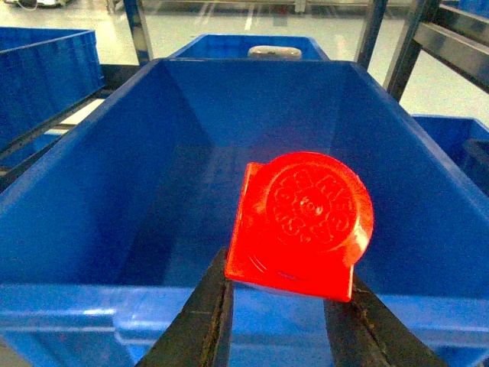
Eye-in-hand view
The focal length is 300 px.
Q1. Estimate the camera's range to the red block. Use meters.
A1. It's 0.068 m away.

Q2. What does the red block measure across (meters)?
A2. Roughly 0.034 m.

